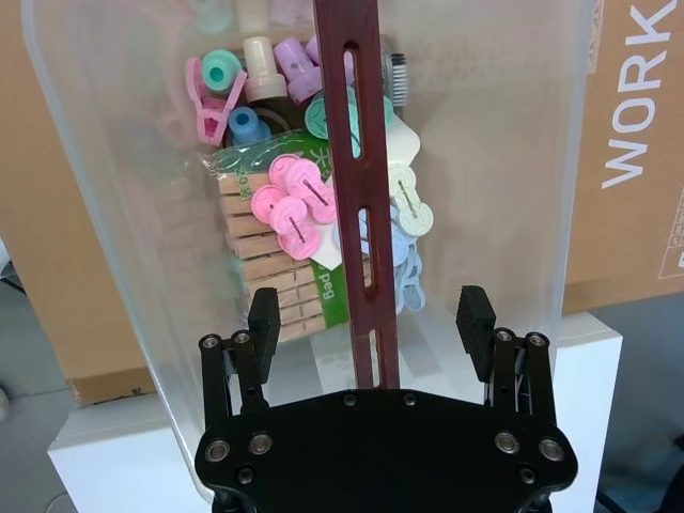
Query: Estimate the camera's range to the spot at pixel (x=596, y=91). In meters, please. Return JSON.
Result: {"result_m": 0.324}
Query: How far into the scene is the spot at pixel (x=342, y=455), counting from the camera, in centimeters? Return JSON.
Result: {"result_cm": 10.5}
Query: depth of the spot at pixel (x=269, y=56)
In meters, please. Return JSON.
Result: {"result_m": 0.260}
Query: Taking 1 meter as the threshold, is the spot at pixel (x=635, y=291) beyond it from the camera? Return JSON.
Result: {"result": false}
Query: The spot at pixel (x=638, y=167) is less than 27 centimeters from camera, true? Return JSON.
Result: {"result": false}
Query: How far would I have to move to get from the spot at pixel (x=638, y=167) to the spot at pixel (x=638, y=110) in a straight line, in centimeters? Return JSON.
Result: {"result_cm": 4.9}
